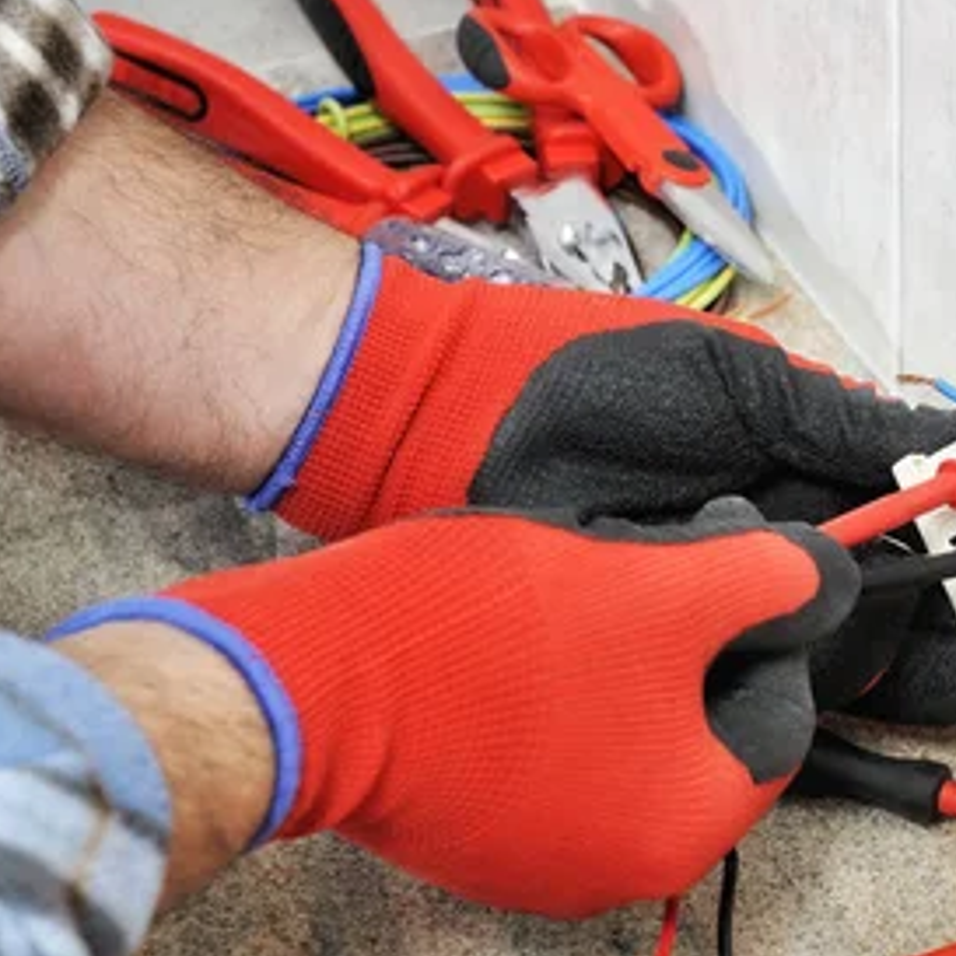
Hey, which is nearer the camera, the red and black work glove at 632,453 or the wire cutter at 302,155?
the red and black work glove
